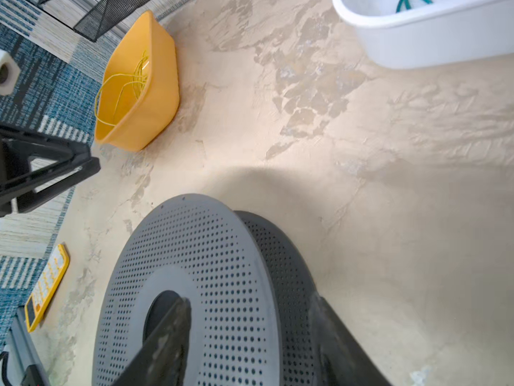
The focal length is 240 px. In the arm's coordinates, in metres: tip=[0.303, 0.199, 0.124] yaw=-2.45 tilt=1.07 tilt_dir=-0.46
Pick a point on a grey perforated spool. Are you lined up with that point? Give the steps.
Grey perforated spool: pixel (191, 253)
Where the gripper would land if lowered vertically: (339, 309)
Gap right in the picture ≈ -0.084 m
Gap up in the picture ≈ 0.037 m
Picture right, in the arm's axes = (cos(yaw), sin(yaw)) = (cos(-2.45), sin(-2.45)) = (-0.770, -0.638)
Picture up, in the arm's axes = (-sin(yaw), cos(yaw)) = (0.638, -0.770)
Move = gap right × picture right + gap up × picture up = -0.084 × (-0.770, -0.638) + 0.037 × (0.638, -0.770) = (0.088, 0.025) m
Goal = tip + move = (0.303, 0.199) + (0.088, 0.025) = (0.391, 0.224) m
Distance to move = √(0.088² + 0.025²) = 0.091 m
Lined up (within 0.02 m)? 0.091 ≥ 0.02, so no
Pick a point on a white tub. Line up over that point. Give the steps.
White tub: pixel (498, 10)
Where the gripper would land if lowered vertically: (339, 309)
Gap right in the picture ≈ 0.123 m
Gap up in the picture ≈ 0.128 m
Picture right, in the arm's axes = (cos(yaw), sin(yaw)) = (cos(-2.45), sin(-2.45)) = (-0.770, -0.638)
Picture up, in the arm's axes = (-sin(yaw), cos(yaw)) = (0.638, -0.770)
Move = gap right × picture right + gap up × picture up = 0.123 × (-0.770, -0.638) + 0.128 × (0.638, -0.770) = (-0.013, -0.177) m
Goal = tip + move = (0.303, 0.199) + (-0.013, -0.177) = (0.290, 0.022) m
Distance to move = √((-0.013)² + (-0.177)²) = 0.177 m
Already lined up (within 0.02 m)? 0.177 ≥ 0.02, so no
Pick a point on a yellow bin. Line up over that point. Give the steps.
Yellow bin: pixel (141, 115)
Where the gripper would land if lowered vertically: (339, 309)
Gap right in the picture ≈ -0.234 m
Gap up in the picture ≈ 0.241 m
Picture right, in the arm's axes = (cos(yaw), sin(yaw)) = (cos(-2.45), sin(-2.45)) = (-0.770, -0.638)
Picture up, in the arm's axes = (-sin(yaw), cos(yaw)) = (0.638, -0.770)
Move = gap right × picture right + gap up × picture up = -0.234 × (-0.770, -0.638) + 0.241 × (0.638, -0.770) = (0.334, -0.036) m
Goal = tip + move = (0.303, 0.199) + (0.334, -0.036) = (0.637, 0.163) m
Distance to move = √(0.334² + (-0.036)²) = 0.336 m
Already lined up (within 0.02 m)? 0.336 ≥ 0.02, so no
